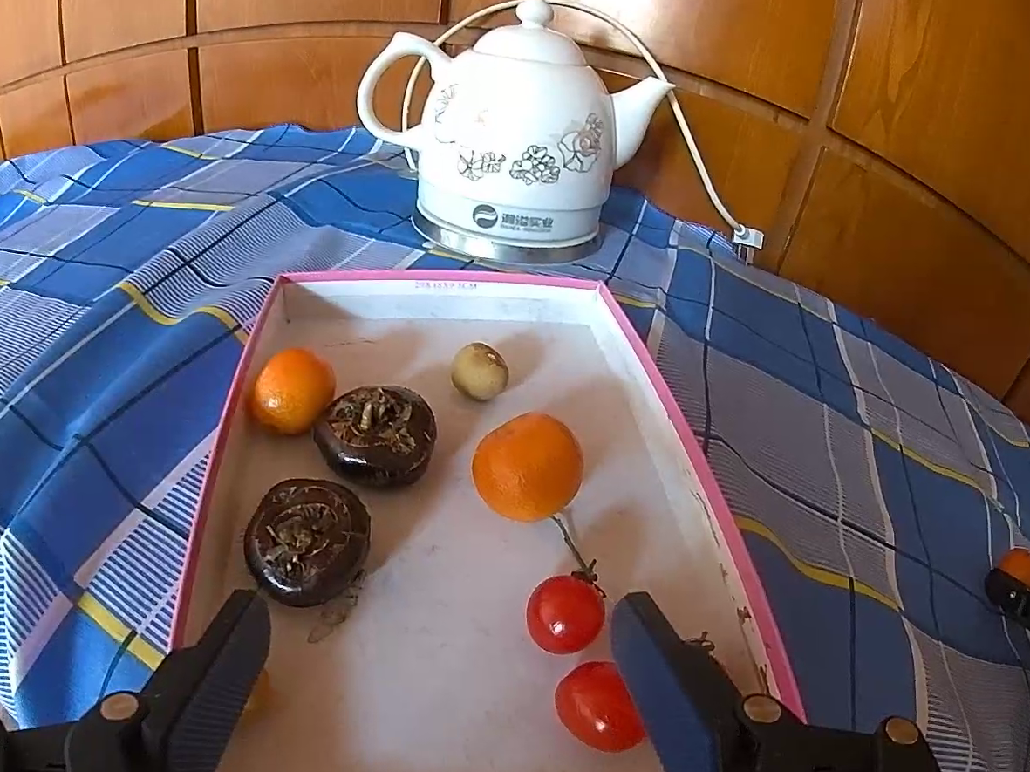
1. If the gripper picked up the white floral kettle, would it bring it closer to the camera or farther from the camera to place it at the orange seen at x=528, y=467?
closer
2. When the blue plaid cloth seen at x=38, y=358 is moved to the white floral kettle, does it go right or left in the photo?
right
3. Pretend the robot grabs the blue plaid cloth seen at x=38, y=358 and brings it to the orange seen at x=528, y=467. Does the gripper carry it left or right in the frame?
right
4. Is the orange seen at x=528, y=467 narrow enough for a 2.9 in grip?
yes
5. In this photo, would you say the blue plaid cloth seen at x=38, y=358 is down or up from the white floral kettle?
down
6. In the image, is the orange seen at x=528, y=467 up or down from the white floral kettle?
down
